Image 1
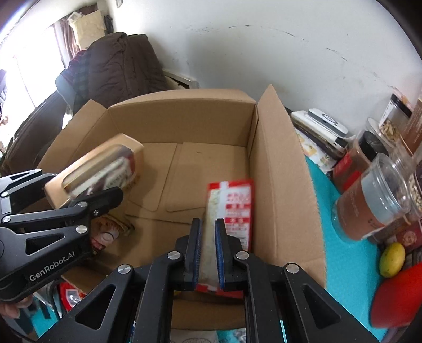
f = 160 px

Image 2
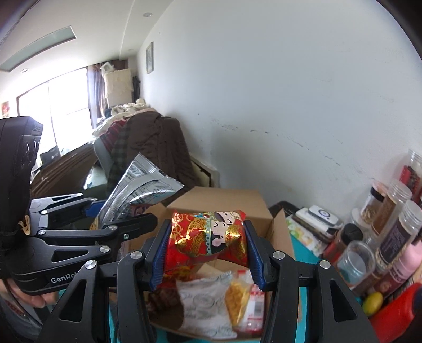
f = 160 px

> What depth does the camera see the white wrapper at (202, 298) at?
~158 mm
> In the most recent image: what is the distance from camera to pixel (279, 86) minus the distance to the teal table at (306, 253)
~128 mm
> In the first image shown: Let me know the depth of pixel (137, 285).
~55 mm
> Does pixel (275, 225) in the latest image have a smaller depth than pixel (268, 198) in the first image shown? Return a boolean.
false
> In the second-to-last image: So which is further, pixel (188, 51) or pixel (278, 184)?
pixel (188, 51)
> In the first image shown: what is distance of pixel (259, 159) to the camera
~178 mm
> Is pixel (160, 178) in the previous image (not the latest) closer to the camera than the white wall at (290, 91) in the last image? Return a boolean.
true
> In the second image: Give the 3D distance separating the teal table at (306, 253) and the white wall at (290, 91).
~454 mm
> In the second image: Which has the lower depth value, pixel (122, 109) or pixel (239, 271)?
pixel (239, 271)
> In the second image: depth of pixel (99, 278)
~53 mm
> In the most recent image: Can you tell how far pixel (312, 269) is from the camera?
~63 mm
